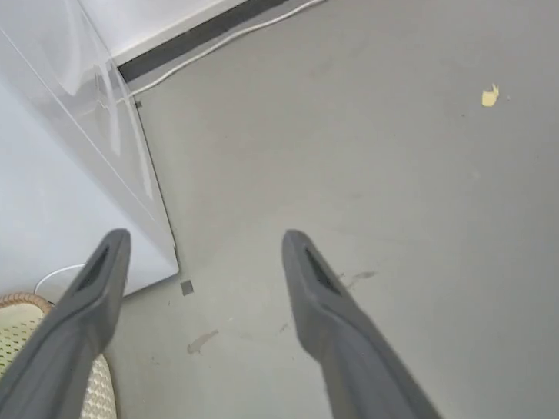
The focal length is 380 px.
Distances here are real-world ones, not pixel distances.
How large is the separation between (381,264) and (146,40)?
647 mm

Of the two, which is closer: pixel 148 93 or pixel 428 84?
pixel 428 84

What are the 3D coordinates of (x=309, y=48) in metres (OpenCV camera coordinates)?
(0.053, -0.303, 0.743)

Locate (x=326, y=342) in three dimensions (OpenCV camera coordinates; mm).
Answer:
(10, 29, 85)

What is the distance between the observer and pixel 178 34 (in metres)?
0.781

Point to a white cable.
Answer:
(283, 17)

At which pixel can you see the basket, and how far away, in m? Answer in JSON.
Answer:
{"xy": [12, 330], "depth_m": 0.398}

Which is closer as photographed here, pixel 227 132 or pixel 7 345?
pixel 7 345

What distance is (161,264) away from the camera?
0.457 metres

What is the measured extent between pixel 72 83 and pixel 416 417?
0.425 meters

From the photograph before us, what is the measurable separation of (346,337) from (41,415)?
0.193ft

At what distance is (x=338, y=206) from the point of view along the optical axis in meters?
0.548

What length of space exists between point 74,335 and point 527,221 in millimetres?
537

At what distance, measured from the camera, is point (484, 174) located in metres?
0.542

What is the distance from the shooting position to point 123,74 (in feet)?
2.615

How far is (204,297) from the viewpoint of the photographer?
500 millimetres

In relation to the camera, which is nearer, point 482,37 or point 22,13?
point 22,13

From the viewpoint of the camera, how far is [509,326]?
0.436m

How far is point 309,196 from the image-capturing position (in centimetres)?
56.5
